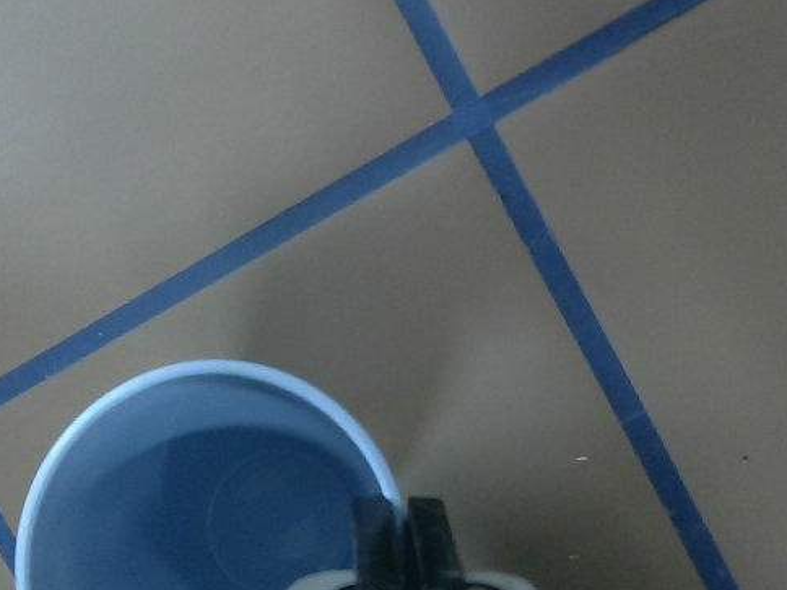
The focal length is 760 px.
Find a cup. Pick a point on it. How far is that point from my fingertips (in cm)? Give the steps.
Where the fingertips would meet: at (401, 542), depth ≈ 15.9 cm
Cup: at (200, 486), depth ≈ 23.4 cm
Ahead = object depth − fingertip depth = 23.4 − 15.9 = 7.5 cm
Right of the fingertips ≈ -5.6 cm
Down from the fingertips ≈ 0.1 cm
Distance = √(ahead² + right² + down²) = √(7.5² + (-5.6)² + 0.1²) = 9.4 cm
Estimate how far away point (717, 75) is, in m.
0.241
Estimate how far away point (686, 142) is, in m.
0.246
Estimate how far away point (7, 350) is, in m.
0.294
